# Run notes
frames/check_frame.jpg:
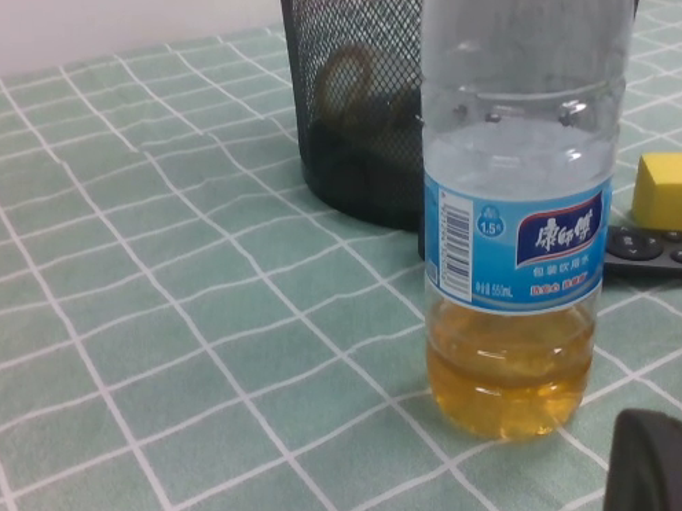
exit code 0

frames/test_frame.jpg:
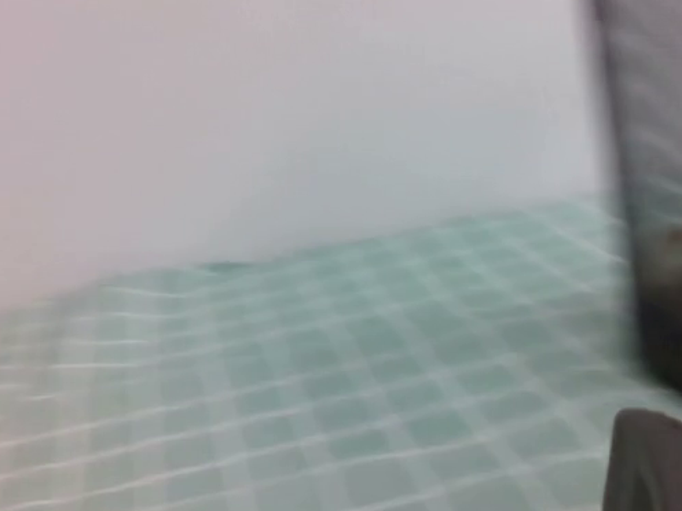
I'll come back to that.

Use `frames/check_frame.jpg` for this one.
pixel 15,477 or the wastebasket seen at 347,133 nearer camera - pixel 15,477
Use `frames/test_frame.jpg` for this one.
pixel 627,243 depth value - 473 mm
